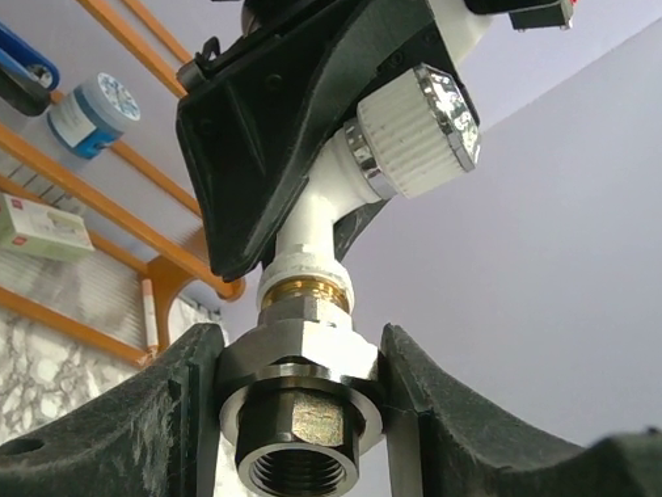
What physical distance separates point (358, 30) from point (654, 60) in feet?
2.725

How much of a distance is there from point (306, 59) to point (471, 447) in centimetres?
16.5

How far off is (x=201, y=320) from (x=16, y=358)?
1.314 feet

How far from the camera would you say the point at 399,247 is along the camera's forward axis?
920mm

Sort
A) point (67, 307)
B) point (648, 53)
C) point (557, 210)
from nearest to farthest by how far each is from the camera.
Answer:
point (67, 307) → point (557, 210) → point (648, 53)

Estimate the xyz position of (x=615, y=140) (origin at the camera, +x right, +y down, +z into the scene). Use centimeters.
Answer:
(40.3, -15.2, 81.1)

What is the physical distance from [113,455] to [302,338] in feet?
0.187

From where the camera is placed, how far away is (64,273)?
2.322 feet

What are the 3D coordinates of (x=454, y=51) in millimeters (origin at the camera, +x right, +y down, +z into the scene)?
(51, -82, 239)

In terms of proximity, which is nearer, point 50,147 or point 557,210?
point 50,147

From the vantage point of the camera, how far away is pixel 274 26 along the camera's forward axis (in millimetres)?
214

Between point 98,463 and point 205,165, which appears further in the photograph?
point 205,165

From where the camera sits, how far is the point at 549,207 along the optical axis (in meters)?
0.812

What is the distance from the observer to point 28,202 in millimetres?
642

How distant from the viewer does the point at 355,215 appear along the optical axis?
20.2 cm

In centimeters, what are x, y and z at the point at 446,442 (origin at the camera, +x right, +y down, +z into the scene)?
(1.5, 2.5, 7.4)

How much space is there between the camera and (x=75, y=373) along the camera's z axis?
2.080ft

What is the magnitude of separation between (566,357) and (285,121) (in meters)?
0.609

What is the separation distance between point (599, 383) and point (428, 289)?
0.273m

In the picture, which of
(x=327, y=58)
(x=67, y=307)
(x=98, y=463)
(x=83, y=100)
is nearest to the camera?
(x=98, y=463)

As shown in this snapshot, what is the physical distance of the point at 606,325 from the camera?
0.687 meters

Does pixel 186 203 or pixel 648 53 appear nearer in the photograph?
pixel 186 203

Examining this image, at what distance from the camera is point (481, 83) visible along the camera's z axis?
2.913 feet
